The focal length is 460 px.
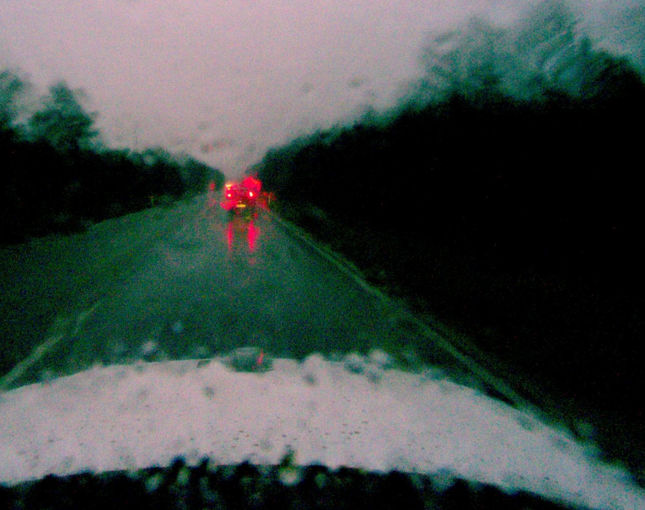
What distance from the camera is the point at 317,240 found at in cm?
1348

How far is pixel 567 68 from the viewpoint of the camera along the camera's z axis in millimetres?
20349

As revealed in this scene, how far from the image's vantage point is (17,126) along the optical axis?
18.9 metres

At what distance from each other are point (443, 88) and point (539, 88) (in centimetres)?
335

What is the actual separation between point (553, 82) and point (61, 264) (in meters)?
20.7

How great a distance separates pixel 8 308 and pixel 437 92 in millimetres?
18332

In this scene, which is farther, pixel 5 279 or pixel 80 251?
pixel 80 251

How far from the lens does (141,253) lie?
400 inches

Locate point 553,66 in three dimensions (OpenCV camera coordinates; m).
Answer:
(9.46, -7.85, 20.76)

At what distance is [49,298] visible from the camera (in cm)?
595

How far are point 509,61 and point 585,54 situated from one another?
10.1ft

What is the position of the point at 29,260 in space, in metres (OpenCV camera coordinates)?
(-6.05, 0.19, 8.81)

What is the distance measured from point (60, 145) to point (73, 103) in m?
8.31

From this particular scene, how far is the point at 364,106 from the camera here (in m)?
29.9

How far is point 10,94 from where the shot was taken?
21.9 metres

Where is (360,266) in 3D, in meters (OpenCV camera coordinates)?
(0.66, 0.17, 9.26)

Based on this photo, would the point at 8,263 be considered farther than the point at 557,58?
No

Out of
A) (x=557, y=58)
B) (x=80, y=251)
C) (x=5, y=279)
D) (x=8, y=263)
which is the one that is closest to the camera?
(x=5, y=279)

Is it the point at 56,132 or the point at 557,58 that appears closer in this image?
the point at 557,58

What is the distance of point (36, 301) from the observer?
5787mm

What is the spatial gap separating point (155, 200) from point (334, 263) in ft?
93.9

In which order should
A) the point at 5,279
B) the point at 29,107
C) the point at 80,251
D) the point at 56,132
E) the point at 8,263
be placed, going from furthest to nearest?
1. the point at 56,132
2. the point at 29,107
3. the point at 80,251
4. the point at 8,263
5. the point at 5,279

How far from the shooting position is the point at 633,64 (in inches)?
498
